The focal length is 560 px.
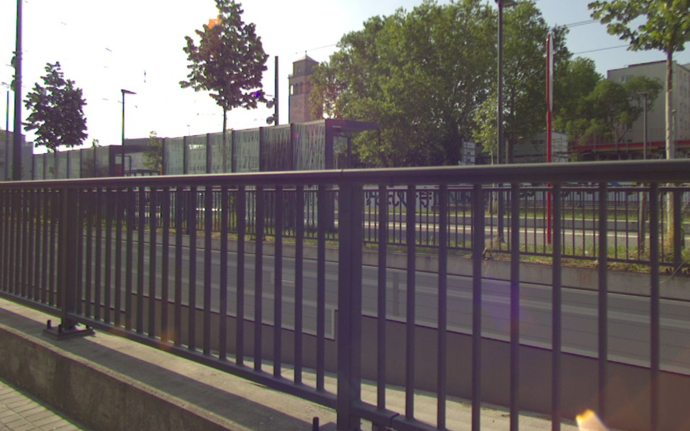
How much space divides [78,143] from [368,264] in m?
16.1

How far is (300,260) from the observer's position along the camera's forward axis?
10228 millimetres

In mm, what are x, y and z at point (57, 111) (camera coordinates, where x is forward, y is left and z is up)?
(20224, 10522, 3705)

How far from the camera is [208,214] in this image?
45.8ft

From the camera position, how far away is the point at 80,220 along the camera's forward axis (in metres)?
3.69

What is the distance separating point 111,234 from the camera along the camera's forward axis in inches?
588

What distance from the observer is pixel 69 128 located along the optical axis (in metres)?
20.3

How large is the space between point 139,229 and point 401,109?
108 feet

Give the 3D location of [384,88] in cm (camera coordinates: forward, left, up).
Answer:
(4488, -320, 1001)

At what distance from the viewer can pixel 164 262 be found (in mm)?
13130

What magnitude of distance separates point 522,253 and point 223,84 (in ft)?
29.7

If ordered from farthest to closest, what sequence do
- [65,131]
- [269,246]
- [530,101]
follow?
[530,101] > [65,131] > [269,246]

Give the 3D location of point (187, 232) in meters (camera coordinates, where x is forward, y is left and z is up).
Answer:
(12.94, 3.63, -0.37)

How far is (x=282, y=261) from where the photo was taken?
10.4 meters

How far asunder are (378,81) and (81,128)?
31.6 meters

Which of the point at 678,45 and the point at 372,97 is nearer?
the point at 678,45

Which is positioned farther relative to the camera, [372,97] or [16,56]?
[372,97]

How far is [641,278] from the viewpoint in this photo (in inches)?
261

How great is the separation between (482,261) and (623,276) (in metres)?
1.82

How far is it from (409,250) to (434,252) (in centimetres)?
50

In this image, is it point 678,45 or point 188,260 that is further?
point 188,260

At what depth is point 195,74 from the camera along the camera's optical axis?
13987 millimetres

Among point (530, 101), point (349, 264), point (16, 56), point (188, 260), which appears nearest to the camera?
point (349, 264)
